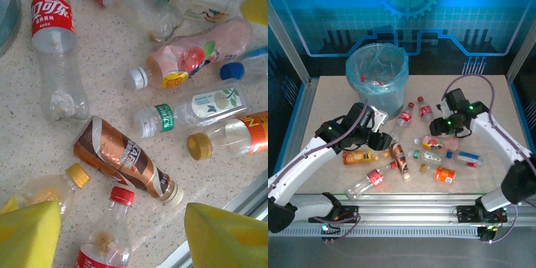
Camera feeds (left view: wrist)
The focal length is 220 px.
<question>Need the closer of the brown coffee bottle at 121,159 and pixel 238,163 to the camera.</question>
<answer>the brown coffee bottle at 121,159</answer>
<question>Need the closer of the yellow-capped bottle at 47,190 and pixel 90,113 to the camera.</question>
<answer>the yellow-capped bottle at 47,190</answer>
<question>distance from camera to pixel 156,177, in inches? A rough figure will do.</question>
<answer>That's 11 in.</answer>
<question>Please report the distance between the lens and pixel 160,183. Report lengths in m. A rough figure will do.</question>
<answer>Pixel 160,183 sits about 0.29 m away.</answer>
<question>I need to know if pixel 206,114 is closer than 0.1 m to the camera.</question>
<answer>No</answer>
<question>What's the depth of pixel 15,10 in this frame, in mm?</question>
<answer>Roughly 285 mm from the viewpoint.</answer>
